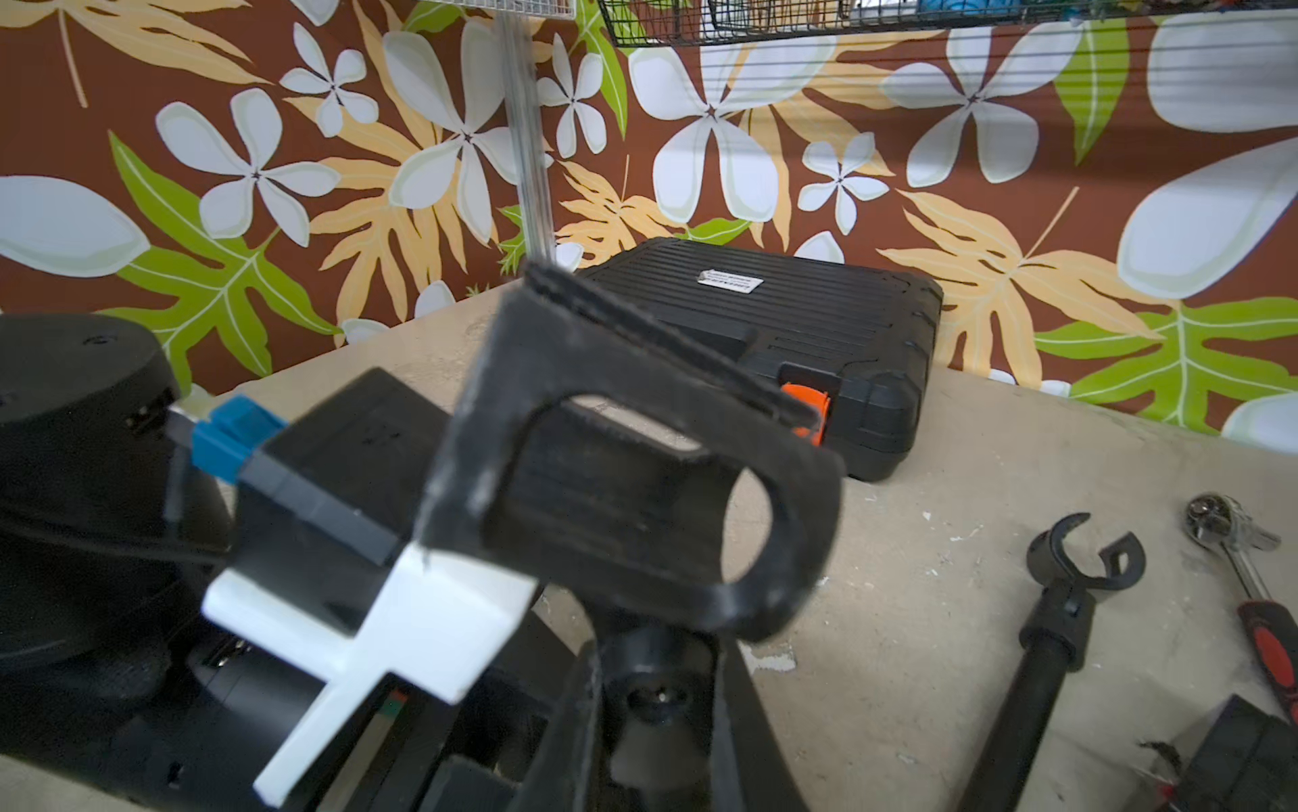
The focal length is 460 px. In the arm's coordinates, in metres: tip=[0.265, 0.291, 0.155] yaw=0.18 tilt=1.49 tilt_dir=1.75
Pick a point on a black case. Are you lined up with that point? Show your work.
Black case: pixel (808, 337)
Where the gripper would land if lowered vertically: below the picture
Offset right in the picture ≈ 0.129 m
Offset up in the picture ≈ 0.290 m
Picture right, in the arm's axes = (cos(yaw), sin(yaw)) = (cos(0.18), sin(0.18)) = (0.984, 0.179)
Picture up, in the arm's axes = (-sin(yaw), cos(yaw)) = (-0.179, 0.984)
Move = offset right × picture right + offset up × picture up = 0.129 × (0.984, 0.179) + 0.290 × (-0.179, 0.984) = (0.075, 0.308) m
Target = tip + move = (0.265, 0.291) + (0.075, 0.308) = (0.340, 0.599) m
Distance to move = √(0.075² + 0.308²) = 0.317 m
Lined up (within 0.02 m)? 0.317 ≥ 0.02, so no
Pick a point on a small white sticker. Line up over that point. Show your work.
Small white sticker: pixel (731, 281)
Where the gripper would land if lowered vertically: below the picture
Offset right in the picture ≈ 0.086 m
Offset up in the picture ≈ 0.420 m
Picture right, in the arm's axes = (cos(yaw), sin(yaw)) = (cos(0.18), sin(0.18)) = (0.984, 0.179)
Picture up, in the arm's axes = (-sin(yaw), cos(yaw)) = (-0.179, 0.984)
Move = offset right × picture right + offset up × picture up = 0.086 × (0.984, 0.179) + 0.420 × (-0.179, 0.984) = (0.009, 0.429) m
Target = tip + move = (0.265, 0.291) + (0.009, 0.429) = (0.274, 0.720) m
Distance to move = √(0.009² + 0.429²) = 0.429 m
Lined up to begin with (within 0.02 m)? 0.429 ≥ 0.02, so no
